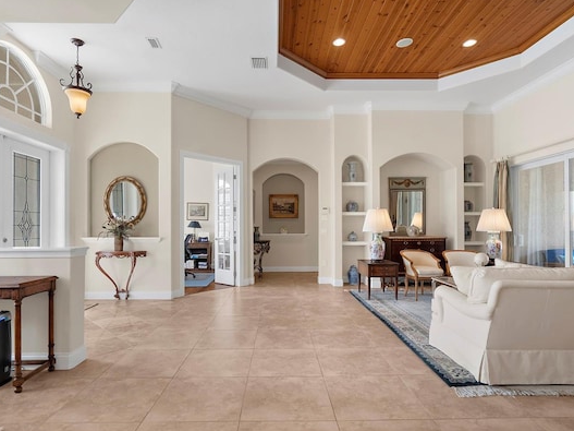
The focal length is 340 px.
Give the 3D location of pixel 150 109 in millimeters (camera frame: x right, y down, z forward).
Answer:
(-2252, -1742, 5702)

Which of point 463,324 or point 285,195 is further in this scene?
point 285,195

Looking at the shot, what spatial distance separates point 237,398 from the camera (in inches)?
93.4

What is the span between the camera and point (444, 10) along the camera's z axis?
13.4 feet

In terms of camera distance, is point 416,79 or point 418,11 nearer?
point 418,11

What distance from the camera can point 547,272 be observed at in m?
2.56

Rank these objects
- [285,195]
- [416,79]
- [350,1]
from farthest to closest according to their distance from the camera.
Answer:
[285,195], [416,79], [350,1]

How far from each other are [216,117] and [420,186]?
441cm

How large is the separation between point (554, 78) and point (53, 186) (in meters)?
7.64

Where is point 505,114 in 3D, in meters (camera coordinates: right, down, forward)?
(4.04, -1.87, 6.43)

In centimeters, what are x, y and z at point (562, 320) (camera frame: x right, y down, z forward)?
(198, 75, 248)

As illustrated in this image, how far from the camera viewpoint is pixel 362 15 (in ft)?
13.8

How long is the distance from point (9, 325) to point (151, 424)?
5.21ft

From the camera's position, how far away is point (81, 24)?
4013 millimetres

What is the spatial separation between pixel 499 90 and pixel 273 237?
18.9 feet

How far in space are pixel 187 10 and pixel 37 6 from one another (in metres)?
1.45

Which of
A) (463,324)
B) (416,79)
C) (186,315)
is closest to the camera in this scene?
(463,324)

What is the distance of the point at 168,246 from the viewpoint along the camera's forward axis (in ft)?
18.5

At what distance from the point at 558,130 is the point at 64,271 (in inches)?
257

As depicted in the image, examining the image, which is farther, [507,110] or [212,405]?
[507,110]

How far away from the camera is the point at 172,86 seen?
18.5 ft

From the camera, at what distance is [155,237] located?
5711 mm

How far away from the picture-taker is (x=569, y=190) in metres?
5.12
